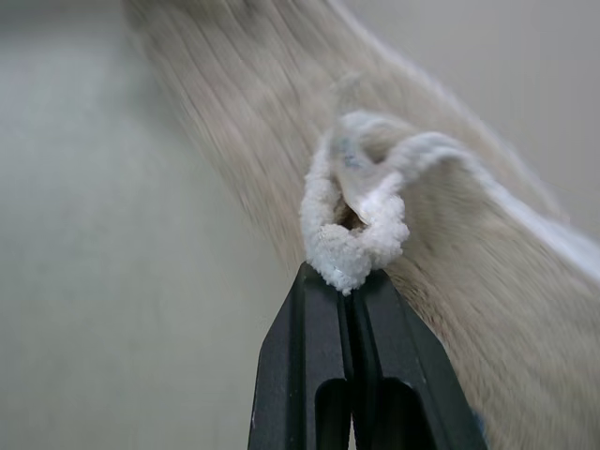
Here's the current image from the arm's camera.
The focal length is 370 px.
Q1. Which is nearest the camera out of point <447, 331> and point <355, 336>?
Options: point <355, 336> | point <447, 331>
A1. point <355, 336>

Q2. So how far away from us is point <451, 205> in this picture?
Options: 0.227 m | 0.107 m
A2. 0.107 m

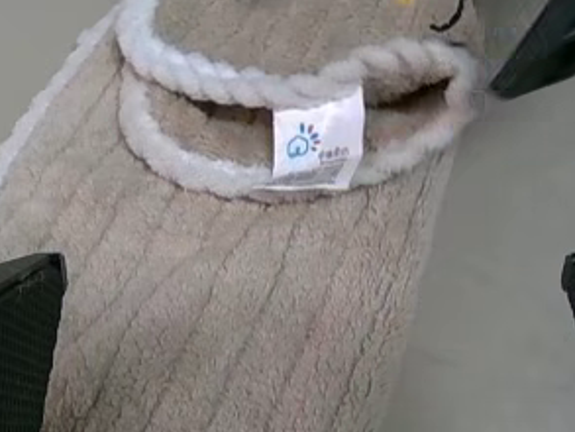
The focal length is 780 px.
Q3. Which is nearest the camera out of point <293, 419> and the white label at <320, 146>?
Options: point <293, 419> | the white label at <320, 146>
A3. point <293, 419>

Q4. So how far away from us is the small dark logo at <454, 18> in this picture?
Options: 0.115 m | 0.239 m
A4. 0.239 m

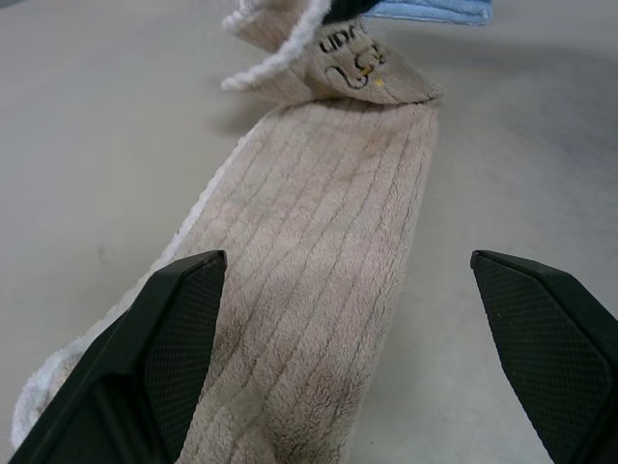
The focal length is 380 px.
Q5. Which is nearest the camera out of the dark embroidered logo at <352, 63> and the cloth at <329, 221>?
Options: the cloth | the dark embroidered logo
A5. the cloth

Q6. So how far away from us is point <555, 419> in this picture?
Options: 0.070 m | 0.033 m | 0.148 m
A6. 0.070 m

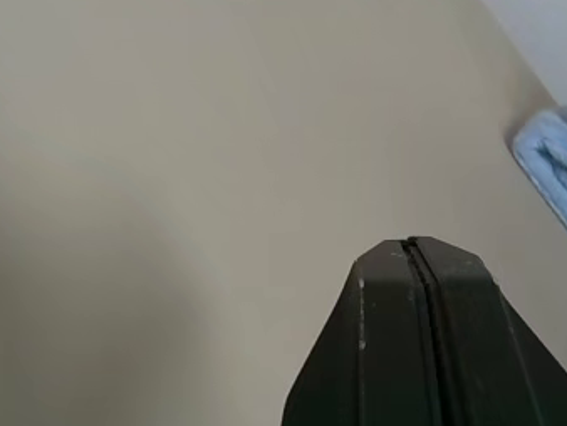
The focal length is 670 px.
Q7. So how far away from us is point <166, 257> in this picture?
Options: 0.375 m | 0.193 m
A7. 0.193 m

